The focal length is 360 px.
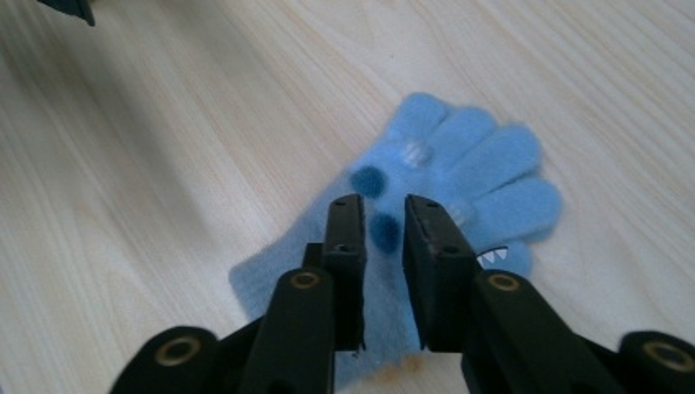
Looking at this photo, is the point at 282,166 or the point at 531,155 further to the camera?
the point at 282,166

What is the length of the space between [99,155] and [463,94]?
0.609 feet

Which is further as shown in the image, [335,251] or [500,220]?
[500,220]

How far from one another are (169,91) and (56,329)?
0.127m

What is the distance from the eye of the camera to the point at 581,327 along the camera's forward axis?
140mm

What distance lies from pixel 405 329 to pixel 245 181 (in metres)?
0.103

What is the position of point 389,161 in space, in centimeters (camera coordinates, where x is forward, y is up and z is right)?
(13.0, 1.3, 1.5)

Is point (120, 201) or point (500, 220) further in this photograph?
point (120, 201)

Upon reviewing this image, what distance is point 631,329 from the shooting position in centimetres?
13.8

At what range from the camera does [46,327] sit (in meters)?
0.167

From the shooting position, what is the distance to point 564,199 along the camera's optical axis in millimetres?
151

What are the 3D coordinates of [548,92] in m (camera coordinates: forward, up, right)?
(0.161, 0.047, 0.092)

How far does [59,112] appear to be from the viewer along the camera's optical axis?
19.2cm

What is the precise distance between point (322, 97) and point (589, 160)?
0.405 ft

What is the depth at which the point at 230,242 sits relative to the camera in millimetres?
165

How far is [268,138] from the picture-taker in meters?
0.174

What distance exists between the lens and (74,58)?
0.653 ft

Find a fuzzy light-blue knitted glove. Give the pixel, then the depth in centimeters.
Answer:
[435,174], 12.9 centimeters
